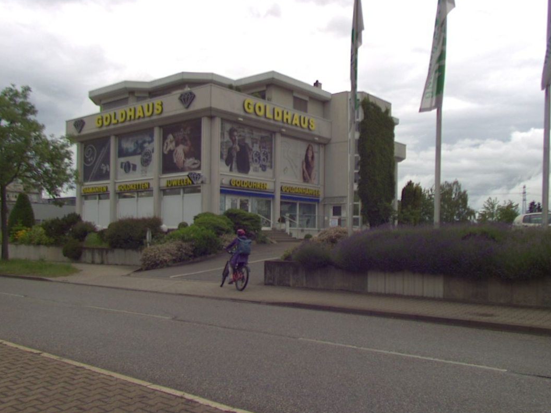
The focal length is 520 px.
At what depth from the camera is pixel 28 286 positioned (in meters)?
17.4

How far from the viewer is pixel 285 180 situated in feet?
128

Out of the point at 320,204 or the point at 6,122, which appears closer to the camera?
the point at 6,122

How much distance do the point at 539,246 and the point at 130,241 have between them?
22275mm

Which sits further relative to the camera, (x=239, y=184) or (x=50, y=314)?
(x=239, y=184)

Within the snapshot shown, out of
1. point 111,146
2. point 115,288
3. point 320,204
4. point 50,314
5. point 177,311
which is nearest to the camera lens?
point 50,314

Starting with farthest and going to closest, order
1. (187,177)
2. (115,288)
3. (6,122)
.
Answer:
(187,177) > (6,122) > (115,288)

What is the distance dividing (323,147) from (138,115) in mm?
15014

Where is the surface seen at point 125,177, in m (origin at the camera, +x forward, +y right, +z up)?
(38.71, -11.09, 2.09)

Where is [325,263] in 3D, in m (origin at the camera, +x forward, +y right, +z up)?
(13.83, 1.33, -1.48)

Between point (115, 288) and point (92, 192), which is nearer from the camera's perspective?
point (115, 288)

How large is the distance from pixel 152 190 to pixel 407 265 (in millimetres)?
26952

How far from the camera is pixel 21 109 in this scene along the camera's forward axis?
955 inches

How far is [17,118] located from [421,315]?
67.4 ft

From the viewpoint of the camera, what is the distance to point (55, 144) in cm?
2531

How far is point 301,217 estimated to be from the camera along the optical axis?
41.6 meters

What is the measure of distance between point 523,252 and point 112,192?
33.5 m

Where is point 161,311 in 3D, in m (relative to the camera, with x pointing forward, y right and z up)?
(10.67, -2.36, -2.11)

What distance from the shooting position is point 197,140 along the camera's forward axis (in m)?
33.9

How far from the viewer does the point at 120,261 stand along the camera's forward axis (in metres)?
29.0

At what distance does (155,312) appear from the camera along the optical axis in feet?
35.4

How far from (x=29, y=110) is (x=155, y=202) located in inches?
504

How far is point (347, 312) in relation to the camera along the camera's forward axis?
1091 centimetres
